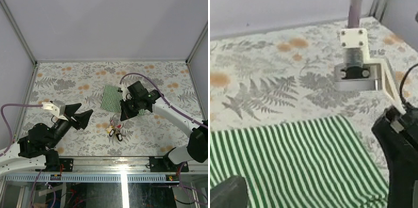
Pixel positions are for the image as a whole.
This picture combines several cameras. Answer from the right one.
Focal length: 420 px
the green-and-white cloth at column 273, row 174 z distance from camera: 0.570 metres.
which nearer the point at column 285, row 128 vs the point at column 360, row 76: The point at column 360, row 76.
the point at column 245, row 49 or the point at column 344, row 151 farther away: The point at column 245, row 49.
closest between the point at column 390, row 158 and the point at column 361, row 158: The point at column 390, row 158.
